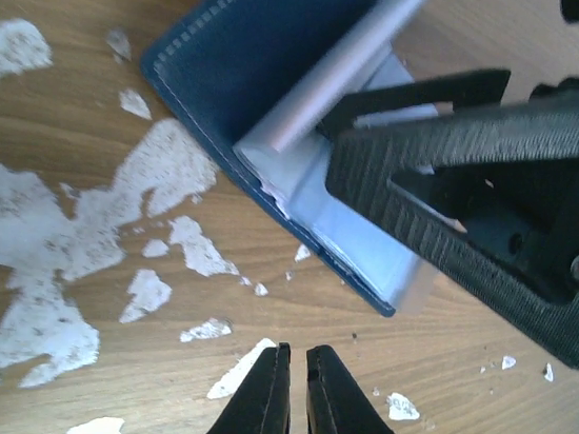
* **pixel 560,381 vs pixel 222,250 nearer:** pixel 222,250
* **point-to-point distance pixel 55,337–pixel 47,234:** 3 cm
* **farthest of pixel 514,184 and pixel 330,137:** pixel 330,137
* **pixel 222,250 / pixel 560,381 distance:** 32 cm
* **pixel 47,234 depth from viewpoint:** 12 cm
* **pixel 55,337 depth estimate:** 12 cm
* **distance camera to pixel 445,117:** 9 cm
